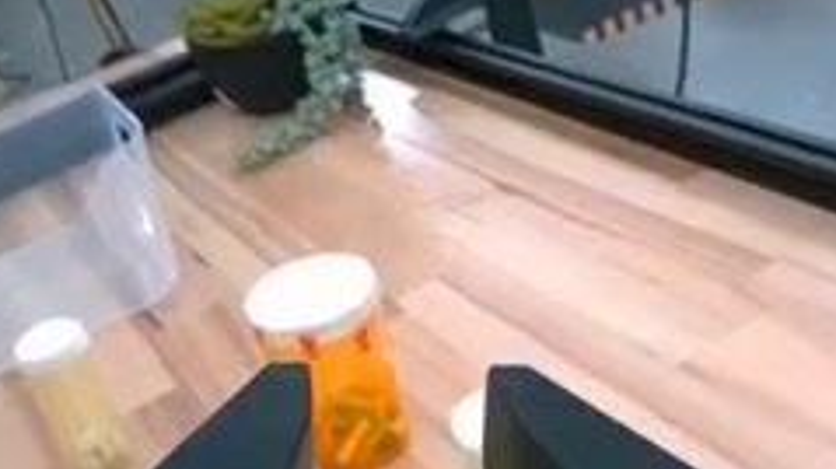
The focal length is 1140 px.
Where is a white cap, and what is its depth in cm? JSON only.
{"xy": [316, 295], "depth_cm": 38.7}
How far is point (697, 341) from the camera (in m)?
0.413
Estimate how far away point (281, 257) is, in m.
0.564
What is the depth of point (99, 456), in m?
0.454
